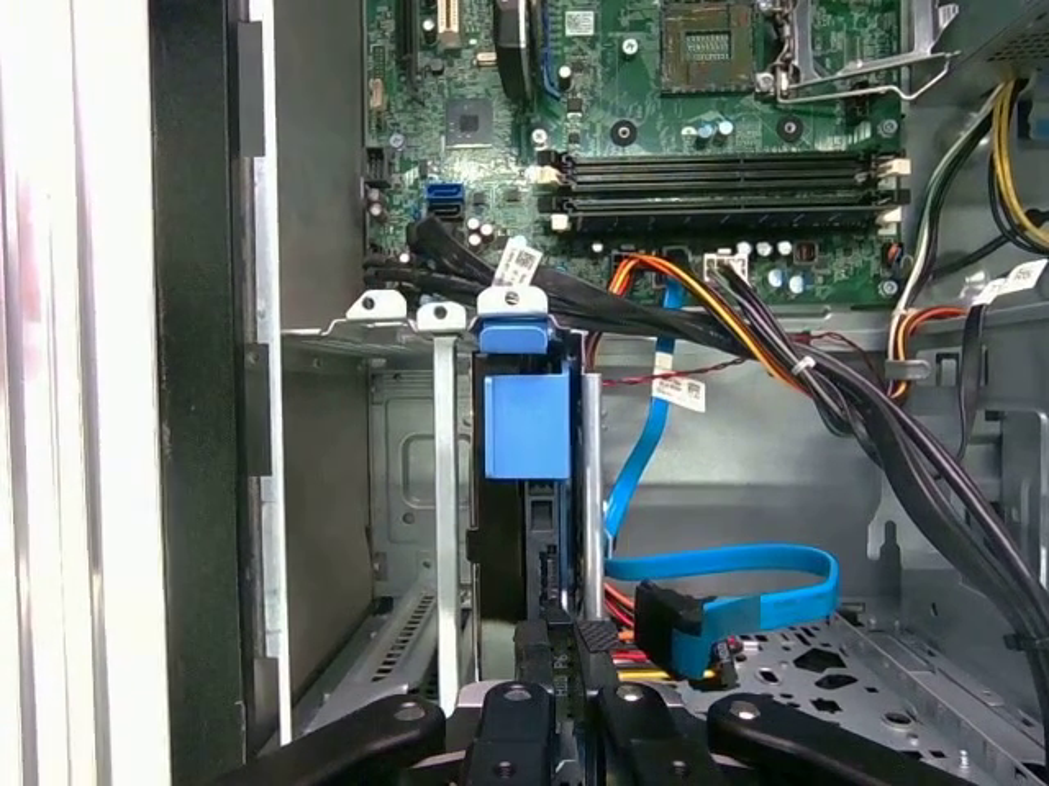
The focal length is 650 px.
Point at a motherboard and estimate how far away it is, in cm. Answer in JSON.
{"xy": [599, 131], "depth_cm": 29.8}
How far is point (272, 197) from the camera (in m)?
0.155
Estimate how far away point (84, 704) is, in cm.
33.9
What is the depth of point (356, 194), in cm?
28.5
